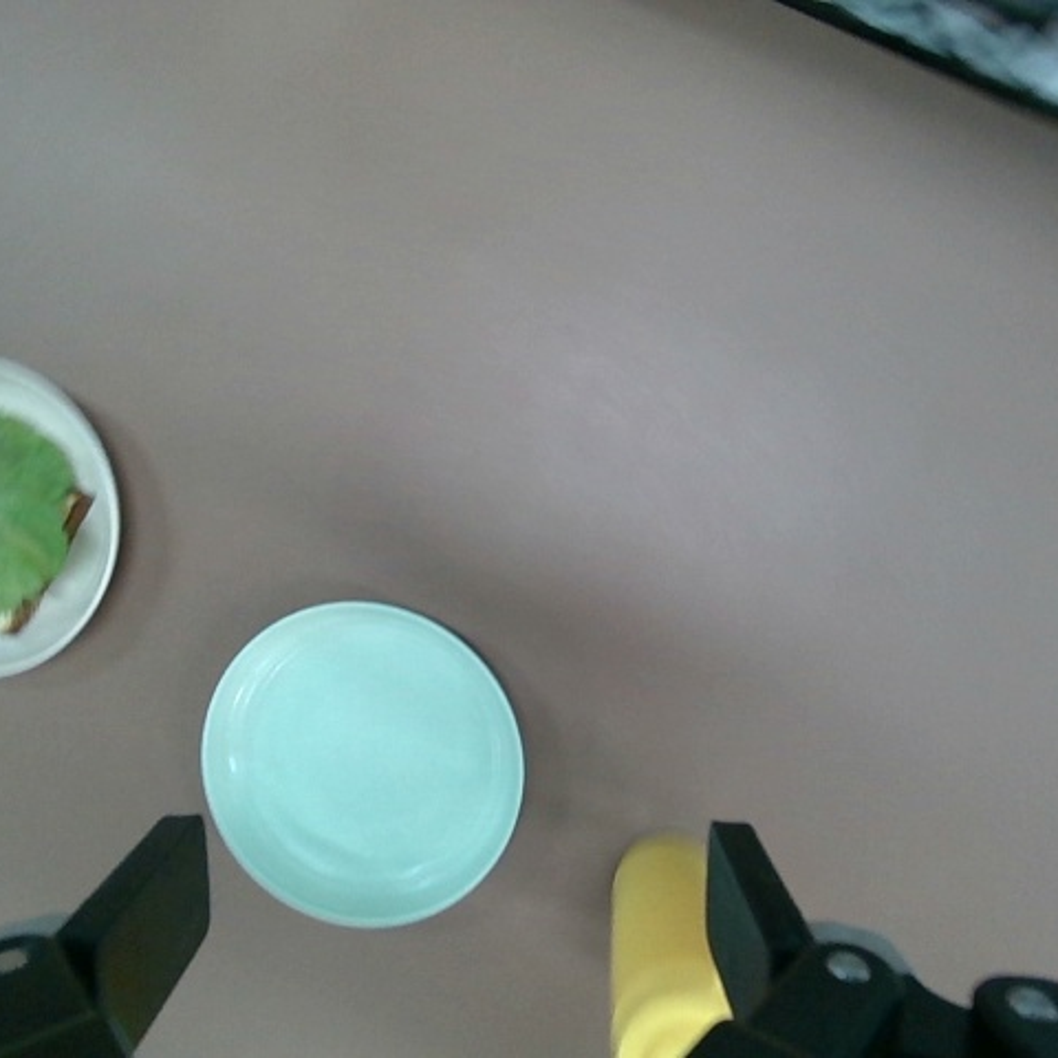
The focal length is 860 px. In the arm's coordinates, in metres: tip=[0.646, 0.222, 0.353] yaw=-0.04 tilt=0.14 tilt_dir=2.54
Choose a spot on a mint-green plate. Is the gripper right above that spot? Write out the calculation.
Mint-green plate: pixel (362, 739)
Spot straight below the gripper: (569, 607)
Offset right in the picture ≈ -0.129 m
Offset up in the picture ≈ -0.081 m
Picture right, in the arm's axes = (cos(yaw), sin(yaw)) = (cos(-0.04), sin(-0.04)) = (0.999, -0.040)
Picture up, in the arm's axes = (-sin(yaw), cos(yaw)) = (0.040, 0.999)
Move = offset right × picture right + offset up × picture up = -0.129 × (0.999, -0.040) + (-0.081) × (0.040, 0.999) = (-0.132, -0.076) m
Target = tip + move = (0.646, 0.222) + (-0.132, -0.076) = (0.514, 0.146) m
Distance to move = √((-0.132)² + (-0.076)²) = 0.152 m
Lined up (within 0.02 m)? 0.152 ≥ 0.02, so no
